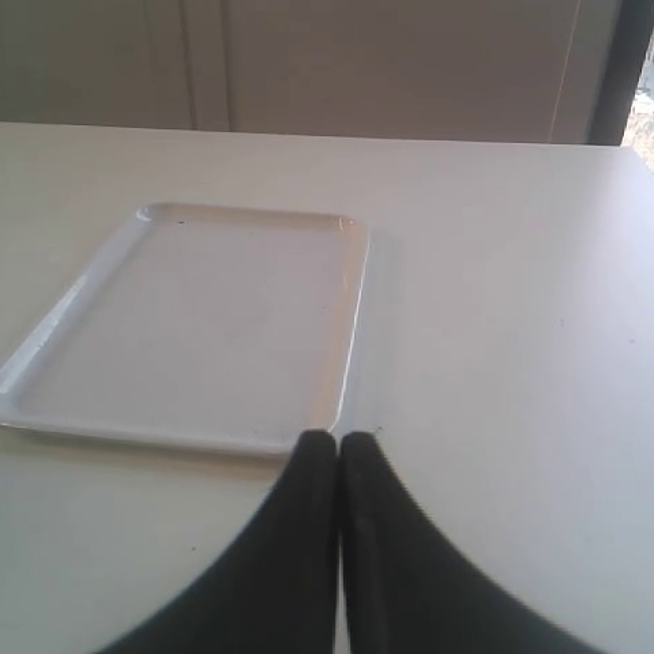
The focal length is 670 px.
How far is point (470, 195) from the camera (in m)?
0.604
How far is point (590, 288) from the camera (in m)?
0.482
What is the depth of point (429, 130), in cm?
82.1
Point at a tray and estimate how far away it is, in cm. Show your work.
Location: (200, 334)
Edges: (50, 309), (351, 341)
Size in pixels = sqrt((351 - 50)**2 + (341 - 309)**2) = 303 px
True size ~ 19.3 cm
Depth = focal length * true size / size in pixels = 670 * 19.3 / 303 = 42.7 cm
